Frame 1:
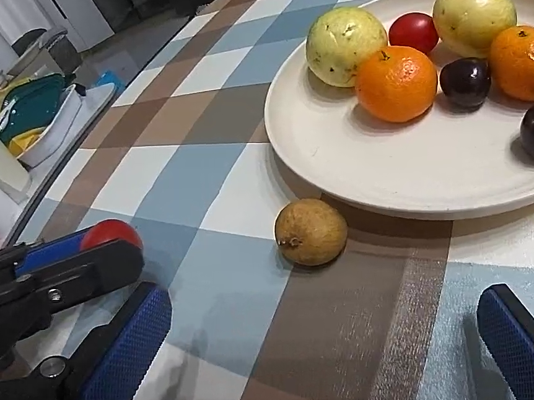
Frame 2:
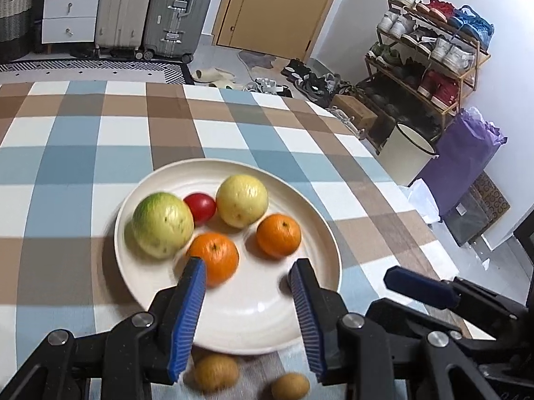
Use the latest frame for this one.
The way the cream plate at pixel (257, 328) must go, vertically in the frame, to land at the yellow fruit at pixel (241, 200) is up.
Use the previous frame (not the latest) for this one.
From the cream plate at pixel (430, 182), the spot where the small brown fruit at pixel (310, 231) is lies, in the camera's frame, 0.05m to the left, 0.02m down and 0.02m back.
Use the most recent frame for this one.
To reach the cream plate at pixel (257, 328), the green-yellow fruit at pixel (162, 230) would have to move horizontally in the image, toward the right.
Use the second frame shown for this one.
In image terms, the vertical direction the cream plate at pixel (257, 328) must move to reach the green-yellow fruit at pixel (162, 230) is up.
